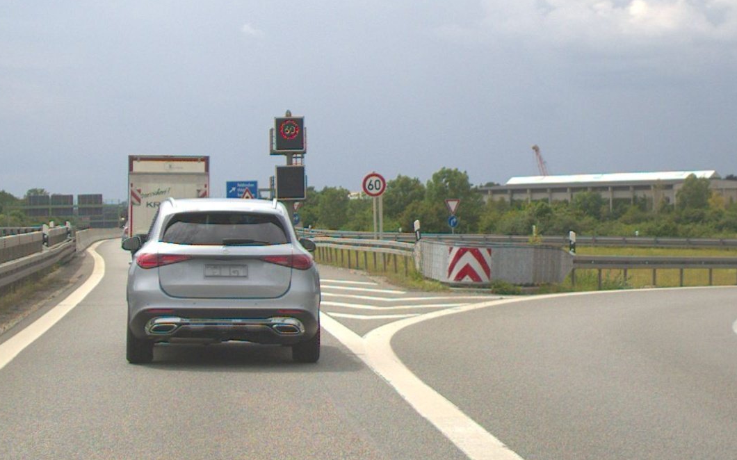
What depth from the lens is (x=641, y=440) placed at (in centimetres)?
1567

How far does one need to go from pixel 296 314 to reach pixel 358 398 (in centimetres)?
257

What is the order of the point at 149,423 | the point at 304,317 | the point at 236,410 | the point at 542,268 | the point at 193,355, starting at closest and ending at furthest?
the point at 149,423
the point at 236,410
the point at 304,317
the point at 193,355
the point at 542,268

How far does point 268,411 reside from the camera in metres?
17.7

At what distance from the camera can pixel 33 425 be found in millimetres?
16521

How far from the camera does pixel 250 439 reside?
50.7 feet

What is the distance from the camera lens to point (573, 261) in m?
53.3

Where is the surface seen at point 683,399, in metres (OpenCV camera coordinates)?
(2.50, 1.34, 19.06)

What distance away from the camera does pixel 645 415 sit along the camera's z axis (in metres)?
17.7

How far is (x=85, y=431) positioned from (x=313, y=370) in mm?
6179

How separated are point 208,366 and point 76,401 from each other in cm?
404

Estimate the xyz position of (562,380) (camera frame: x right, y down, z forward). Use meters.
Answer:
(1.68, 1.30, 20.78)

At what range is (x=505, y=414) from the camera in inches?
689

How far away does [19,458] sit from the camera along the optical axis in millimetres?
14322

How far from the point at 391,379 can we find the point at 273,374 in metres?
1.16

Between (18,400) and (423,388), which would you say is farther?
(423,388)

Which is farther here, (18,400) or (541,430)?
(18,400)

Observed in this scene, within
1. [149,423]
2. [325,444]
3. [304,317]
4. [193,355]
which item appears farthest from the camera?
[193,355]

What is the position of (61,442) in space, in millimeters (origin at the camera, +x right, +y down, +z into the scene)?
(-1987, 1369, 15371)

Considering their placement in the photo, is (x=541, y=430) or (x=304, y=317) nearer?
(x=541, y=430)

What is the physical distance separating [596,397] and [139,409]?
12.3 feet

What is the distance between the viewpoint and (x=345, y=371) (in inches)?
866

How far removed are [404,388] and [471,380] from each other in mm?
1379
